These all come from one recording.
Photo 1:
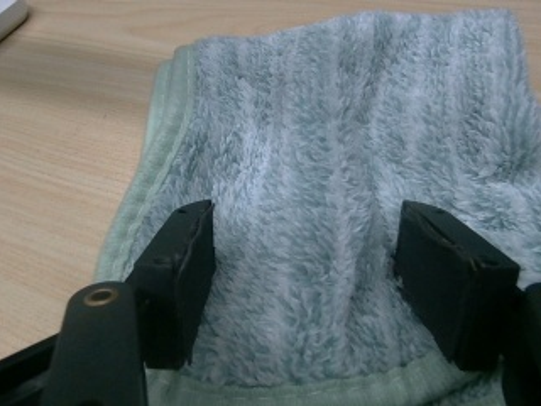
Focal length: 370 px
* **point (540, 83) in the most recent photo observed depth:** 0.154m
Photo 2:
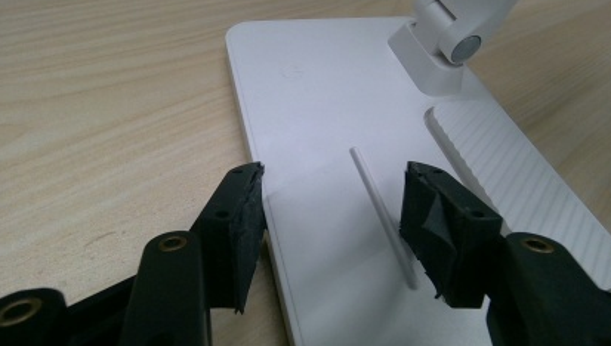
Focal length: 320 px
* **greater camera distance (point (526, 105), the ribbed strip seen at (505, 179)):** Point (526, 105)
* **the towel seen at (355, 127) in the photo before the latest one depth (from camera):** 0.116m
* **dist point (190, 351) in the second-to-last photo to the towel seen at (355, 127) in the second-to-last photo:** 0.081m
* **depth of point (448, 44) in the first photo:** 0.131m
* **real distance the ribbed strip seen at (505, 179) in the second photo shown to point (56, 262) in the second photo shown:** 0.152m
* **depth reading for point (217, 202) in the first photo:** 0.110m
